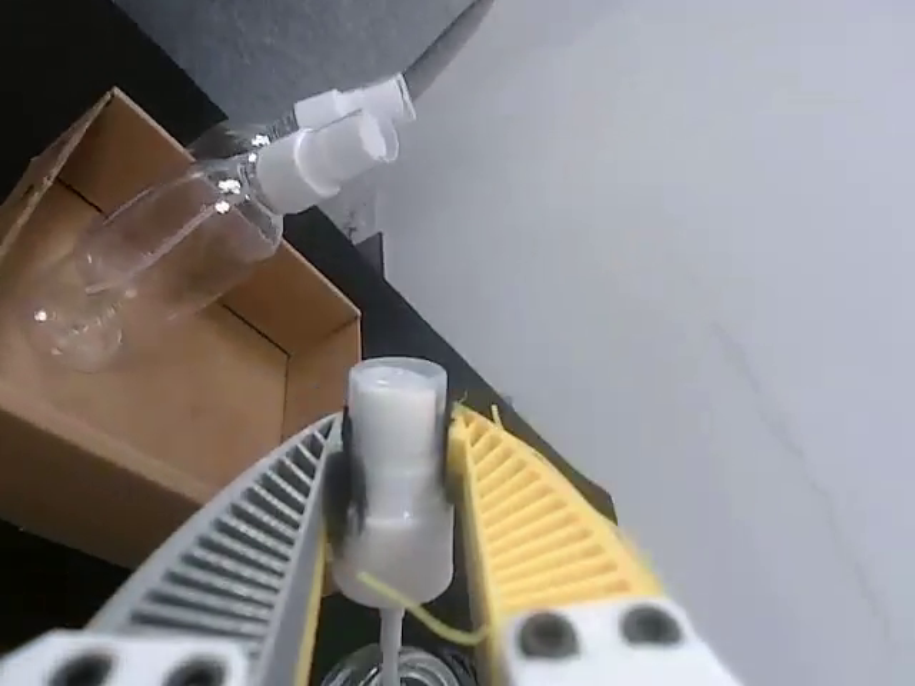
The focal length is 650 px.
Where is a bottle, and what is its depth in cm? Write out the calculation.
Location: (153, 263)
Opposite edges: (175, 179), (240, 279)
Apparent size = sqrt((240 - 175)^2 + (279 - 179)^2) = 119 px
Physical size ≈ 4.2 cm
Distance = focal length * physical size / apparent size = 650 * 4.2 / 119 = 22.9 cm
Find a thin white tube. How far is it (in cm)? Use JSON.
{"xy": [392, 618], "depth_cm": 13.4}
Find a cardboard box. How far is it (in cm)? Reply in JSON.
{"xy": [112, 453], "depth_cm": 18.1}
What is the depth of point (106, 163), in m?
0.28
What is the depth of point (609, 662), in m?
0.07
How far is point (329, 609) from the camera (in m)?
0.31
